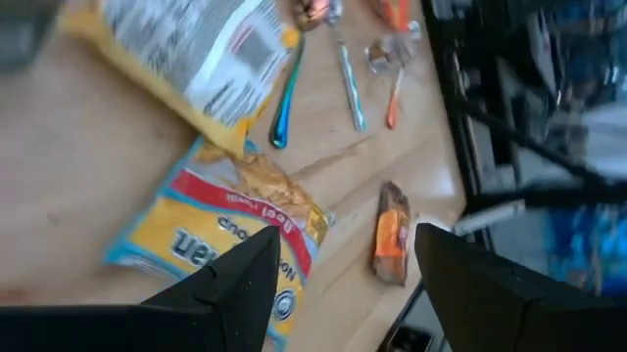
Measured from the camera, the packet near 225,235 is 19.6 cm away.
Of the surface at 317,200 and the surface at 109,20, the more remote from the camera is the surface at 317,200.
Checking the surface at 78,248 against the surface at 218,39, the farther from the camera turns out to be the surface at 218,39.
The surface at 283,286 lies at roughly 22.5 cm from the camera.
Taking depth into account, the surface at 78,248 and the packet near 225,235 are 7.7 cm apart.
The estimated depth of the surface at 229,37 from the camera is 21.6 cm.
